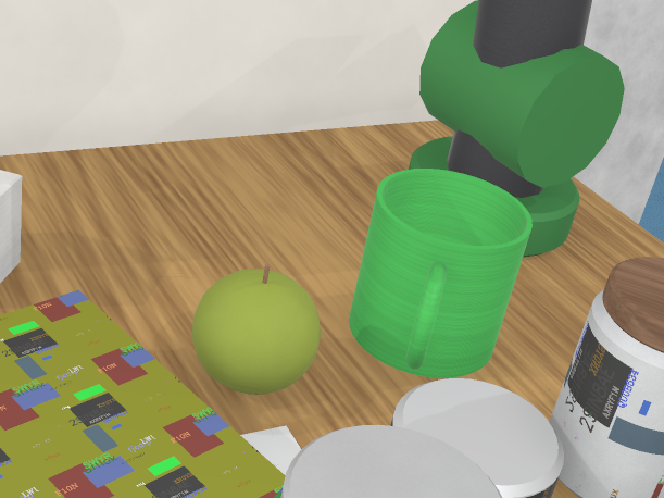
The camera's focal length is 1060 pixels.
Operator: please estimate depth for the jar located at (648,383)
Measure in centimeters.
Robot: 48
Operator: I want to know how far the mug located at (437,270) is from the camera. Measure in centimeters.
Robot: 55
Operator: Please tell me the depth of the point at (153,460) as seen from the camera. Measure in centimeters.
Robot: 45
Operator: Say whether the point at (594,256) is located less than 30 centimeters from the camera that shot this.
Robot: No
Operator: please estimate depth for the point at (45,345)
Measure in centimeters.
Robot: 50
